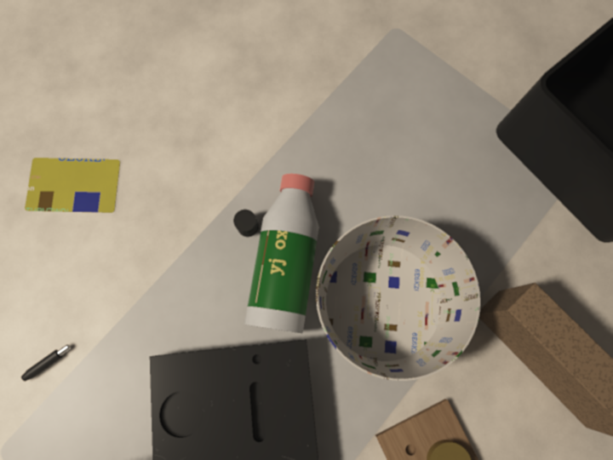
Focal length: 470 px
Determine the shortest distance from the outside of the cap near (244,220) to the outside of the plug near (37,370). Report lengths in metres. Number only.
0.180
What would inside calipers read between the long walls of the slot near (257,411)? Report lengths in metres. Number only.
0.010
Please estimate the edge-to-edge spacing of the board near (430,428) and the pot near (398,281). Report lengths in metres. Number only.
0.044
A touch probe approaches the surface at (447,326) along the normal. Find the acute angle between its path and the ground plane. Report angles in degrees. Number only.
10
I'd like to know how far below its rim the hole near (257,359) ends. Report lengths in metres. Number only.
0.005
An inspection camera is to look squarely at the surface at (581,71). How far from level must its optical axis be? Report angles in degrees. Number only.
90
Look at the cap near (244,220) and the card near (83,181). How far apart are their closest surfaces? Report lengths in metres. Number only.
0.119
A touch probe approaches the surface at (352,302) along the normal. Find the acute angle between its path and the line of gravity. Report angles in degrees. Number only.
0
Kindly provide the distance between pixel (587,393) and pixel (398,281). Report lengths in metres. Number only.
0.165
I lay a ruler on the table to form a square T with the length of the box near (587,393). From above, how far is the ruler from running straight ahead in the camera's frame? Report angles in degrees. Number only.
48
